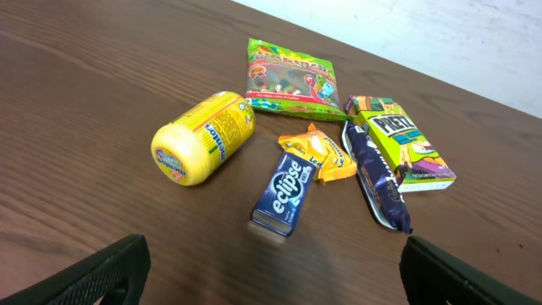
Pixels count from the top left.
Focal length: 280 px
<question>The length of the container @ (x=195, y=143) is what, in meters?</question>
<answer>0.099 meters</answer>
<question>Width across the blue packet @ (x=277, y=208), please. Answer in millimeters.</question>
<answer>34 millimeters</answer>
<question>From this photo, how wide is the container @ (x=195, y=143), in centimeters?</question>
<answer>5.2 centimeters</answer>
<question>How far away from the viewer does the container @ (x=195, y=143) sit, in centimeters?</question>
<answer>22.1 centimeters</answer>
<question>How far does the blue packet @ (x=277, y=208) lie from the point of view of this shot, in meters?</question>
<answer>0.236 meters</answer>
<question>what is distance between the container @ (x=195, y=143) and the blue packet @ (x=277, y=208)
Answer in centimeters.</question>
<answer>8.7 centimeters</answer>
